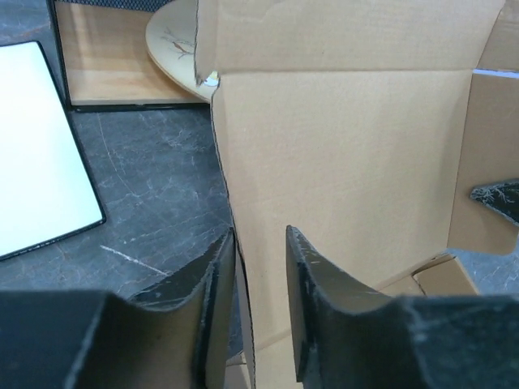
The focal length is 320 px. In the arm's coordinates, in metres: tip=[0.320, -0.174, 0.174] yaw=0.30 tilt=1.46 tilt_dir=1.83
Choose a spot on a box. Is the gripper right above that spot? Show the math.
Box: at (359, 126)
Where the gripper would land: (198, 311)
Offset right in the image ≈ 0.070 m
Offset up in the image ≈ 0.091 m
Image right, in the arm's axes = (cos(yaw), sin(yaw)) = (cos(0.30), sin(0.30)) = (0.955, 0.296)
Image up, in the arm's axes = (-sin(yaw), cos(yaw)) = (-0.296, 0.955)
Move = offset right × image right + offset up × image up = 0.070 × (0.955, 0.296) + 0.091 × (-0.296, 0.955) = (0.040, 0.108) m
Goal = tip + move = (0.320, -0.174) + (0.040, 0.108) = (0.360, -0.066) m
Distance to move = √(0.040² + 0.108²) = 0.115 m
Lined up (within 0.02 m)? 0.115 ≥ 0.02, so no
